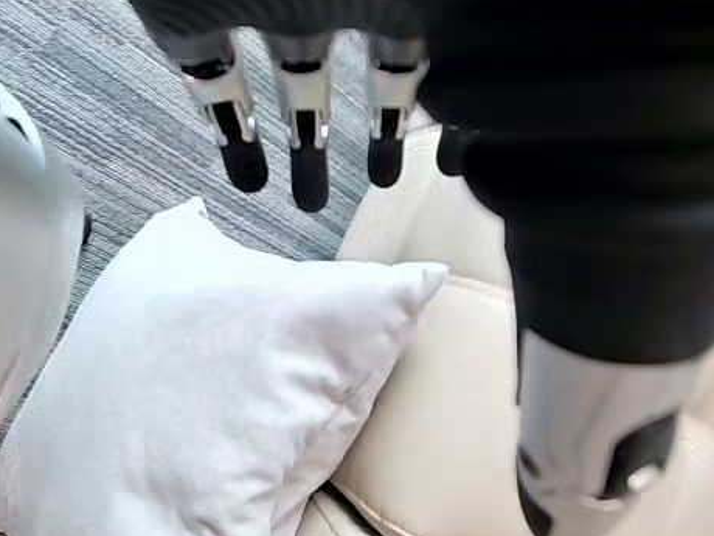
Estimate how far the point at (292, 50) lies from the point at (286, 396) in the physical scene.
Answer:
20.0 centimeters
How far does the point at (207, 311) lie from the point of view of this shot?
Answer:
30.2 centimeters
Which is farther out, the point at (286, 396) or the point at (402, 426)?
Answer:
The point at (402, 426)
